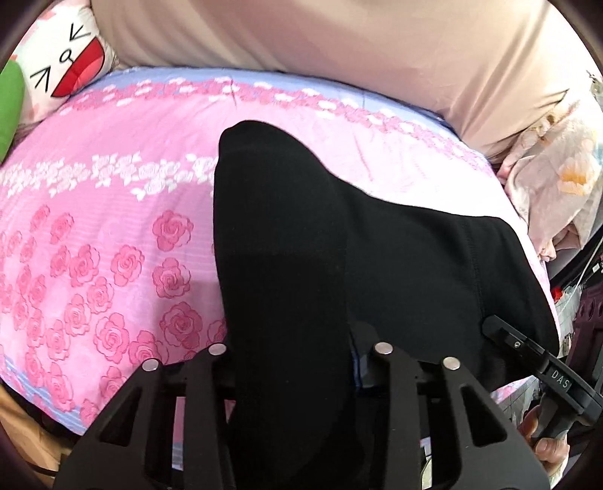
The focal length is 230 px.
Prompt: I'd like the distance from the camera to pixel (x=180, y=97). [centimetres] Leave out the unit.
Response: 30.5

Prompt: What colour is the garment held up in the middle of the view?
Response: Black

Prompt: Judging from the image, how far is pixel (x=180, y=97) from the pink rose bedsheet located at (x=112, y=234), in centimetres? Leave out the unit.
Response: 29.7

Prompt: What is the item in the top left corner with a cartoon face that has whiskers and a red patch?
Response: It looks like a cushion or pillow with a printed cartoon face.

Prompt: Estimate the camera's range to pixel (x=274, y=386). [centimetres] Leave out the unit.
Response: 6.9

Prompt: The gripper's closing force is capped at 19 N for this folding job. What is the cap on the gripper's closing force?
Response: 19 N

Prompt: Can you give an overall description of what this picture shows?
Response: A piece of dark clothing is spread over a bed with a floral sheet, with black gripper parts at the bottom and right of the view. A large beige padded shape lies along the far side, and a patterned cushion sits in the upper left corner. Part of a person's hand is visible at the lower right.

